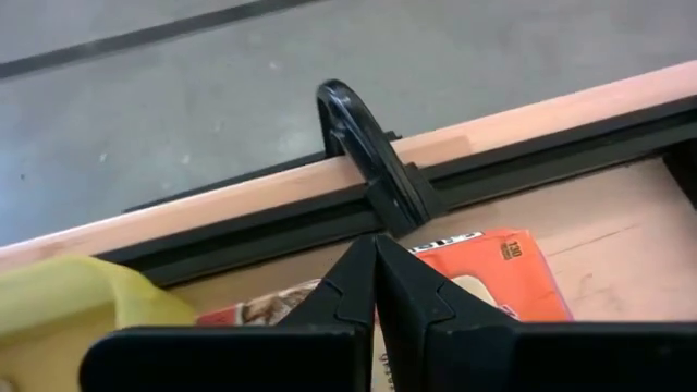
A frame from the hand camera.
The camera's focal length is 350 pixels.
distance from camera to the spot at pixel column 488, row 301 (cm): 11.8
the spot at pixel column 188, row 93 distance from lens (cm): 119.8
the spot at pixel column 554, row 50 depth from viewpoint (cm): 114.8
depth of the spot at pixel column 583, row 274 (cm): 15.3
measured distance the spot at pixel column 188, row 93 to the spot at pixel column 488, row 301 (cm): 128.4
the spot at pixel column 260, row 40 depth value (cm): 125.3
